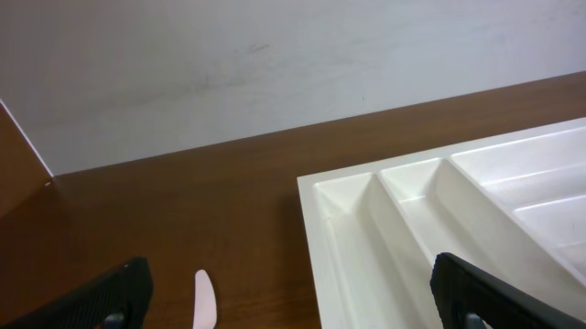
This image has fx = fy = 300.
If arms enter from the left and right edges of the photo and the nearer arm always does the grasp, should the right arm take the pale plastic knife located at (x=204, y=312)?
No
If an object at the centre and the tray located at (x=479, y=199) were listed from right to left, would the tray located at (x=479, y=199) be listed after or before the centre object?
Before
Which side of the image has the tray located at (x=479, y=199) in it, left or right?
Right
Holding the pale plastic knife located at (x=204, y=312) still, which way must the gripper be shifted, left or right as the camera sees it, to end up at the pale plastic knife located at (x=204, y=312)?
Left
